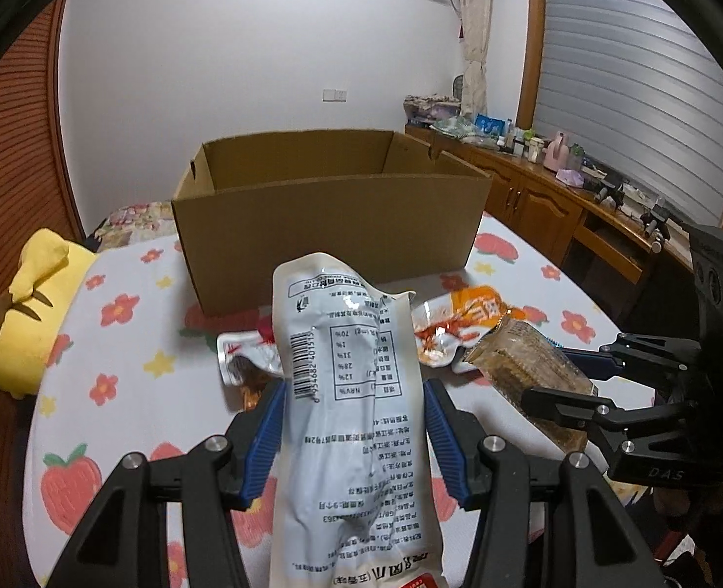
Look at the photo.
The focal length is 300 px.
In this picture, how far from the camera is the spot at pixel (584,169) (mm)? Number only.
1209

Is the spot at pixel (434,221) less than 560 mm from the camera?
Yep.

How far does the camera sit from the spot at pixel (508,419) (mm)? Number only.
206

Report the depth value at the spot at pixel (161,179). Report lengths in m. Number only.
1.601

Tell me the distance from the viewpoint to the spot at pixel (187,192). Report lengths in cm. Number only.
22.7

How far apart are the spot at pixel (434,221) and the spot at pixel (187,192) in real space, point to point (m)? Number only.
0.237

